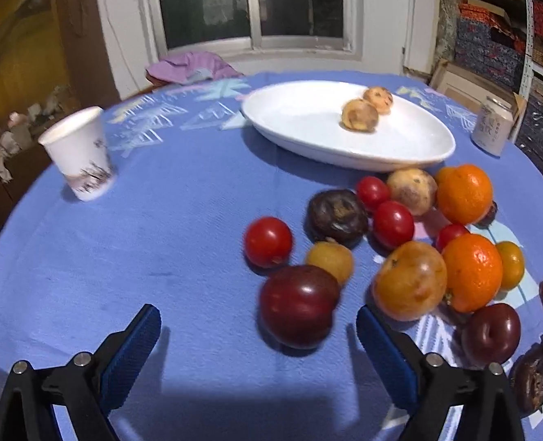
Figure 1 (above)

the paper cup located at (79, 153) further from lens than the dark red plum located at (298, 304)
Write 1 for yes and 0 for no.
1
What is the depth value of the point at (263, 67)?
121.4 centimeters
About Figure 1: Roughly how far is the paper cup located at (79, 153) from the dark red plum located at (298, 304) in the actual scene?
23.2 centimeters
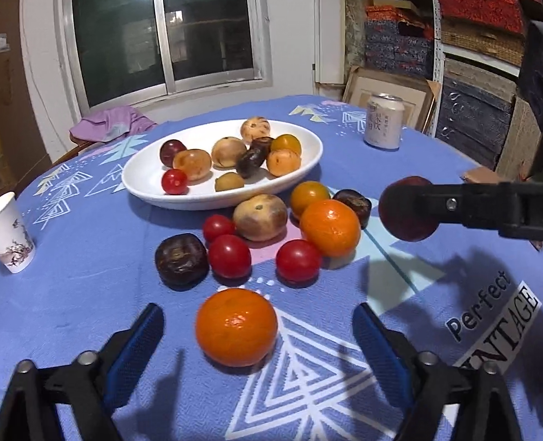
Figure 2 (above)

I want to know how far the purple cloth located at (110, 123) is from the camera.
88.8 centimeters
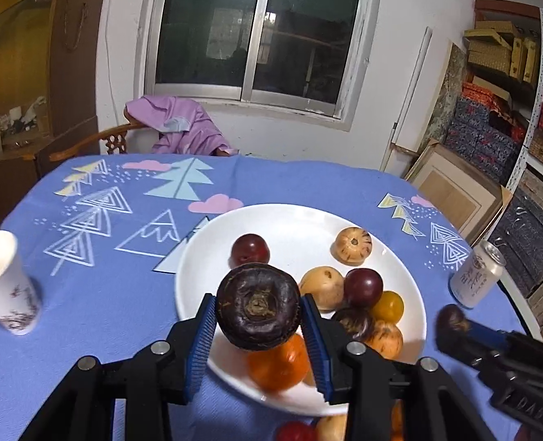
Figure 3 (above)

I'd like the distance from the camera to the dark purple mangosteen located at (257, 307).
10.6 centimeters
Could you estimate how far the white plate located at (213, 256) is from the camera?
25.7 centimeters
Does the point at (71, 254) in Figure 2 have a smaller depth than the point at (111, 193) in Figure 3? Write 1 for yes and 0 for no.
1
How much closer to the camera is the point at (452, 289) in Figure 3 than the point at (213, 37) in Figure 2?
87.6 centimeters
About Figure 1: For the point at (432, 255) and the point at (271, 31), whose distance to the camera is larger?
the point at (271, 31)
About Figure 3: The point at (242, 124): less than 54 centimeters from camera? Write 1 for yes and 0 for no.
0
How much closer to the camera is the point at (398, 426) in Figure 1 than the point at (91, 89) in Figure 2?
97.6 centimeters
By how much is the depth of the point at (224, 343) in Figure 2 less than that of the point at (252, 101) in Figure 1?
17.4 centimeters
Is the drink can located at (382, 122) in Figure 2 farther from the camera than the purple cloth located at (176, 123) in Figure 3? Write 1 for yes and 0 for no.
0
